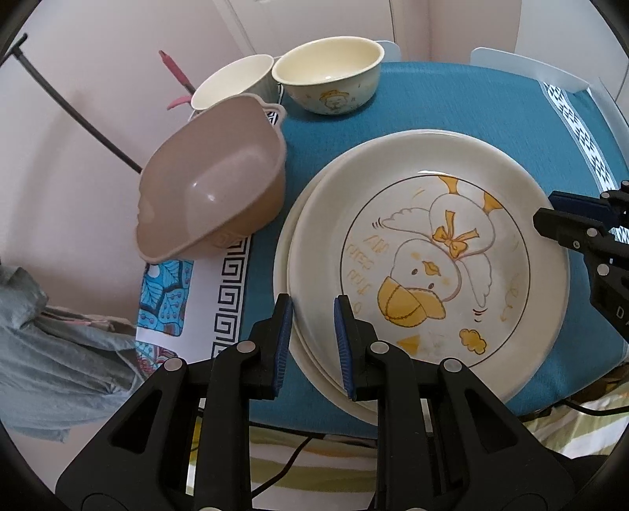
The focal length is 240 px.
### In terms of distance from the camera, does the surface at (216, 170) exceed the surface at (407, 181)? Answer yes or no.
Yes

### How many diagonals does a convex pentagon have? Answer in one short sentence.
A convex pentagon has five diagonals.

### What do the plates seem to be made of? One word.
Ceramic

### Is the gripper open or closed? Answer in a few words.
It is open.

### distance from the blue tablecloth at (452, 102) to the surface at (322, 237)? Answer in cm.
20.3 cm

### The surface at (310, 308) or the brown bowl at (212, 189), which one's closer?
The surface at (310, 308)

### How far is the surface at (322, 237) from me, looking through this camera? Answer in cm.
14.5 cm

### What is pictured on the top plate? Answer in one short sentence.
It has a cartoon white duck with an orange bow.

